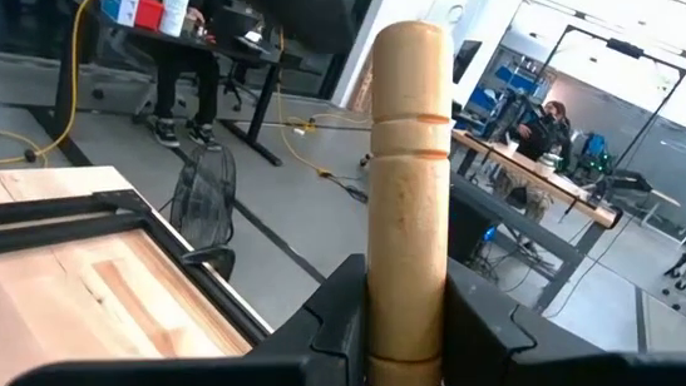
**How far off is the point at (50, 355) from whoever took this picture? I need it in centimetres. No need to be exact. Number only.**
41

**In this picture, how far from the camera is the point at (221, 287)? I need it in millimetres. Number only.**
573

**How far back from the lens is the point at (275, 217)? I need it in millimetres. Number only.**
2583

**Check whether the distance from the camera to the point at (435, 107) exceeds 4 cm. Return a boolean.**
true

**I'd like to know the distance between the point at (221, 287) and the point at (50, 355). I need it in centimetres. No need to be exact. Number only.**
20

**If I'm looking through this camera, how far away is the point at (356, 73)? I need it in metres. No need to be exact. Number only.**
5.35

